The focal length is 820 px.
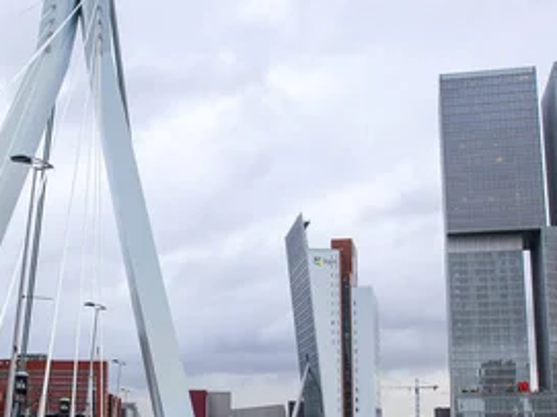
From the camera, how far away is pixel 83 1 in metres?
19.8

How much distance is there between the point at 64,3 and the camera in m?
20.0

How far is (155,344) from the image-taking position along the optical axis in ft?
52.7

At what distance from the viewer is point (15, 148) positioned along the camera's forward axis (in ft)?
58.2

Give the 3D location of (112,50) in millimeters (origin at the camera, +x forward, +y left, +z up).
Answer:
(19782, 3998, 3754)

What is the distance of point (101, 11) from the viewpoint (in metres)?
19.9

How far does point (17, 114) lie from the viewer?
59.6 ft

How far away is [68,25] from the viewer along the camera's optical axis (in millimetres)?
19859

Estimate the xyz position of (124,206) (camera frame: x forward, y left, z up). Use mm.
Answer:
(17439, 3311, 39)

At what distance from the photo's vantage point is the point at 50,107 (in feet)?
60.9

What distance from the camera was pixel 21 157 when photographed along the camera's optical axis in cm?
1727

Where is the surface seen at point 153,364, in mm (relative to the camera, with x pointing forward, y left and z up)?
(16056, 2513, -3120)

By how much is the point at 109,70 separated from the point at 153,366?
7361mm
